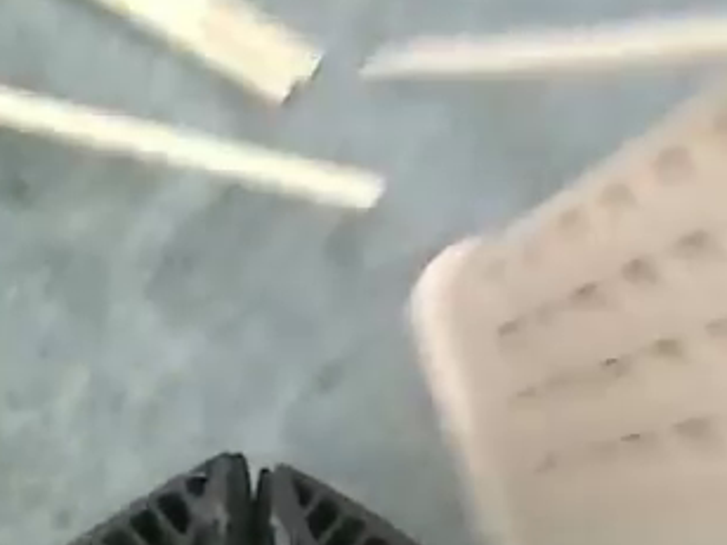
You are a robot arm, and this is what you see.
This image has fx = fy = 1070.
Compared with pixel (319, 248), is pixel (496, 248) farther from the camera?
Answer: no
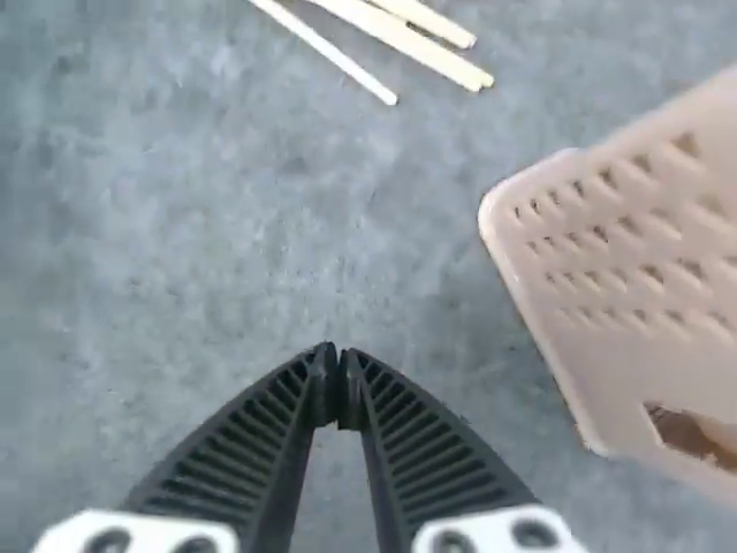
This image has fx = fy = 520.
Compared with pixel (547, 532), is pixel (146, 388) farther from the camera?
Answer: yes
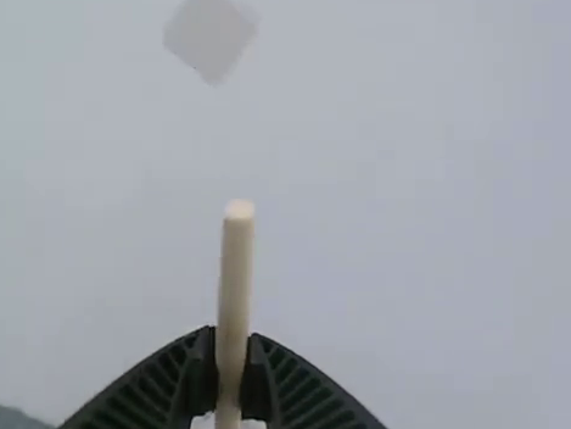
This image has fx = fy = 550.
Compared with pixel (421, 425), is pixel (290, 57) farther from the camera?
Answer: no
